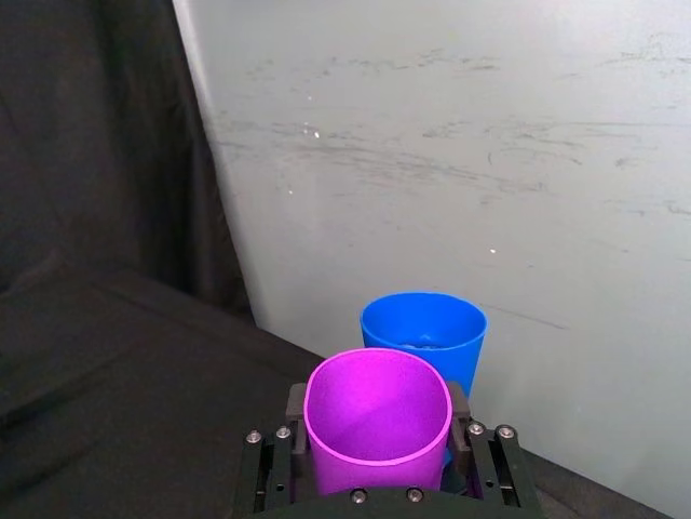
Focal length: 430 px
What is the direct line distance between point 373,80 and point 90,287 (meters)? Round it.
0.54 m.

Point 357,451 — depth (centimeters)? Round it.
17 cm.

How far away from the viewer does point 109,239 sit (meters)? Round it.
0.78 m.

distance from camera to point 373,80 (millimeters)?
610 mm.

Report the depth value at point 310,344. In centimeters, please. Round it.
98 cm.

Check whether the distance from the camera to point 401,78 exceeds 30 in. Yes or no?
No.

